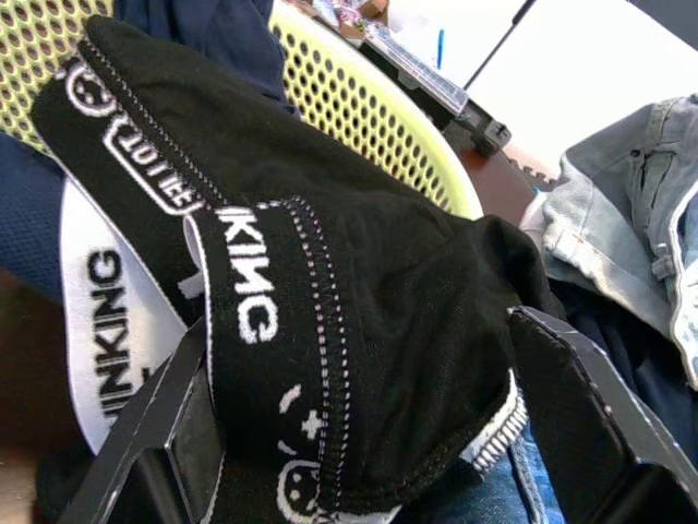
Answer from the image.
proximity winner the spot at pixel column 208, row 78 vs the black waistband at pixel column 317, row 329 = black waistband at pixel column 317, row 329
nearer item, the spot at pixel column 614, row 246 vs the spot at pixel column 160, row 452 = spot at pixel column 160, row 452
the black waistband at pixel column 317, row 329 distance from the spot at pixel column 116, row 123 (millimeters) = 104
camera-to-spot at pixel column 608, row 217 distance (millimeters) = 332
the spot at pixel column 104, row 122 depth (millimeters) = 140
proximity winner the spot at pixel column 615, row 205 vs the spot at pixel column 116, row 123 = spot at pixel column 116, row 123
